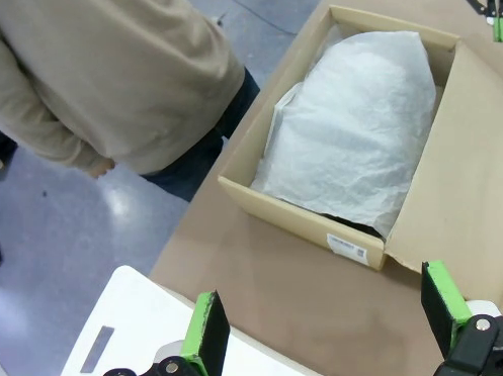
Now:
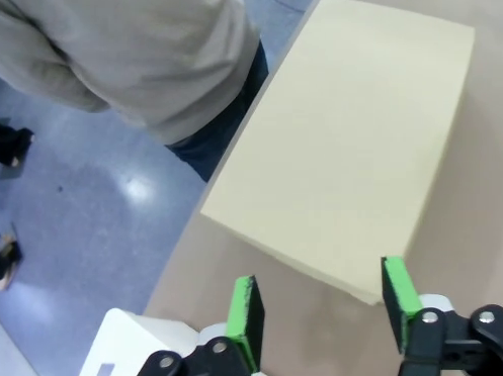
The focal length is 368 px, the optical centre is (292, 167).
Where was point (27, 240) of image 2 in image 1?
[8, 243]
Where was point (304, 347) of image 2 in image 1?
[301, 318]
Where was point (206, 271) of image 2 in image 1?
[208, 247]
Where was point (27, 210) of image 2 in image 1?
[10, 213]
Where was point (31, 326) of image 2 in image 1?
[8, 330]
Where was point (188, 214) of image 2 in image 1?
[172, 224]
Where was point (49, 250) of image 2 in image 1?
[29, 253]
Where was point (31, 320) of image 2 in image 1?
[8, 324]
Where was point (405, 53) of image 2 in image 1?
[397, 52]
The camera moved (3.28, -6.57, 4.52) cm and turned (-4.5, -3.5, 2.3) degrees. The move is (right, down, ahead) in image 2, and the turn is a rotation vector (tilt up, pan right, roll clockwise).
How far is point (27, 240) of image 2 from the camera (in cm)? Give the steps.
In image 1: (8, 243)
Lens distortion: too large to triangulate
Depth by eye ≈ 192.7 cm
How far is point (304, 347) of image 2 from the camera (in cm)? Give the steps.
In image 1: (301, 318)
Lens distortion: too large to triangulate
Depth by eye ≈ 42.8 cm
